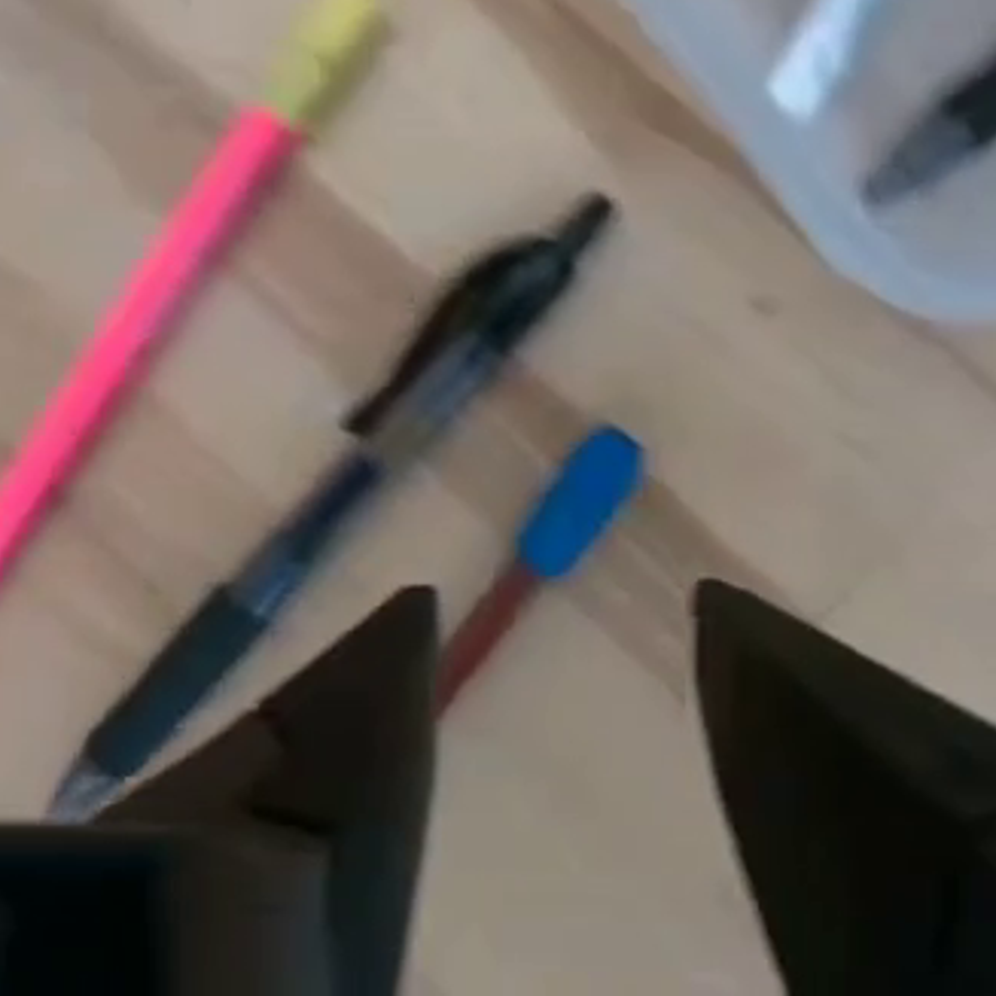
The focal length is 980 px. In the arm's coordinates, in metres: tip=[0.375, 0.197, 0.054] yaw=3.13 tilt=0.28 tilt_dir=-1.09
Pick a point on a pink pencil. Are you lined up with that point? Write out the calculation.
Pink pencil: at (86, 391)
Where the gripper would land: (577, 533)
Error right in the image: about -0.084 m
Error up in the image: about 0.021 m
Image right, in the arm's axes = (cos(yaw), sin(yaw)) = (cos(3.13), sin(3.13)) = (-1.000, 0.012)
Image up, in the arm's axes = (-sin(yaw), cos(yaw)) = (-0.012, -1.000)
Move = error right * image right + error up * image up = -0.084 * (-1.000, 0.012) + 0.021 * (-0.012, -1.000) = (0.084, -0.022) m
Target = tip + move = (0.375, 0.197) + (0.084, -0.022) = (0.459, 0.175) m
Distance to move = sqrt(0.084^2 + (-0.022)^2) = 0.087 m
Lined up (within 0.02 m)? 0.087 >= 0.02, so no
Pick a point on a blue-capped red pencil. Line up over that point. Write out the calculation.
Blue-capped red pencil: at (543, 522)
Where the gripper would land: (577, 533)
Error right in the image: about -0.006 m
Error up in the image: about 0.002 m
Image right, in the arm's axes = (cos(yaw), sin(yaw)) = (cos(3.13), sin(3.13)) = (-1.000, 0.012)
Image up, in the arm's axes = (-sin(yaw), cos(yaw)) = (-0.012, -1.000)
Move = error right * image right + error up * image up = -0.006 * (-1.000, 0.012) + 0.002 * (-0.012, -1.000) = (0.006, -0.002) m
Target = tip + move = (0.375, 0.197) + (0.006, -0.002) = (0.381, 0.195) m
Distance to move = sqrt(0.006^2 + (-0.002)^2) = 0.006 m
Already lined up (within 0.02 m)? 0.006 < 0.02, so yes
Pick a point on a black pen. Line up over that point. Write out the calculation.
Black pen: at (330, 494)
Where the gripper would land: (577, 533)
Error right in the image: about -0.041 m
Error up in the image: about 0.005 m
Image right, in the arm's axes = (cos(yaw), sin(yaw)) = (cos(3.13), sin(3.13)) = (-1.000, 0.012)
Image up, in the arm's axes = (-sin(yaw), cos(yaw)) = (-0.012, -1.000)
Move = error right * image right + error up * image up = -0.041 * (-1.000, 0.012) + 0.005 * (-0.012, -1.000) = (0.041, -0.005) m
Target = tip + move = (0.375, 0.197) + (0.041, -0.005) = (0.416, 0.192) m
Distance to move = sqrt(0.041^2 + (-0.005)^2) = 0.041 m
Already lined up (within 0.02 m)? 0.041 >= 0.02, so no
